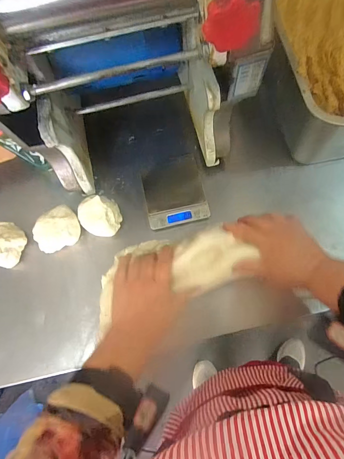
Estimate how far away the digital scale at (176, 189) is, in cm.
51.4
